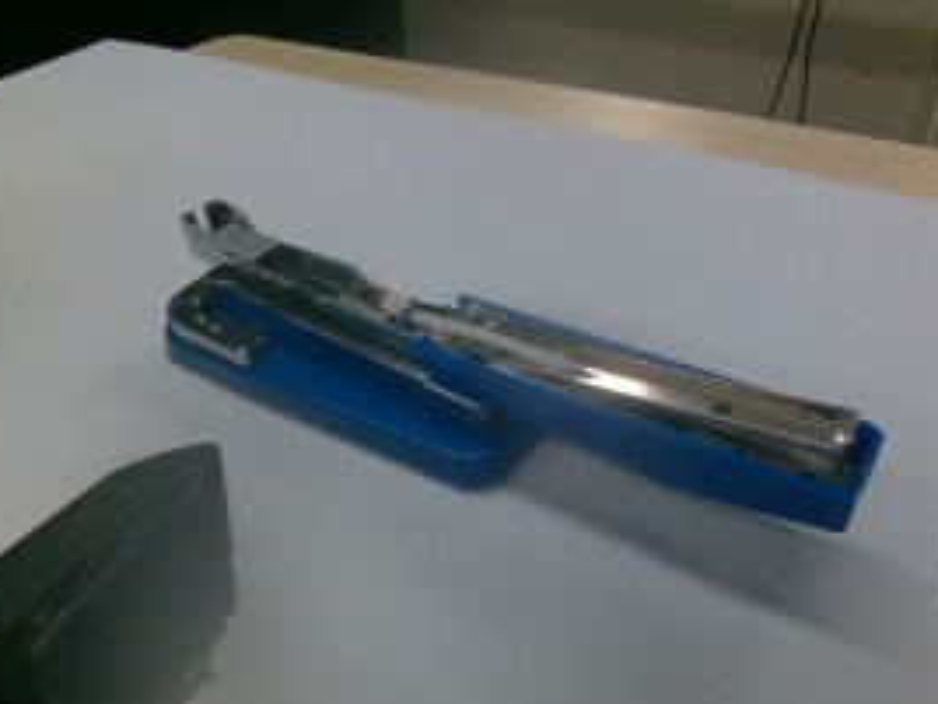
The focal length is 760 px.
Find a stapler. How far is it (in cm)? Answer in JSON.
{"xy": [442, 383], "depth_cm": 20.0}
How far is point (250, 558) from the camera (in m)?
0.19
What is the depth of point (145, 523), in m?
0.07
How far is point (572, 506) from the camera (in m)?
0.19
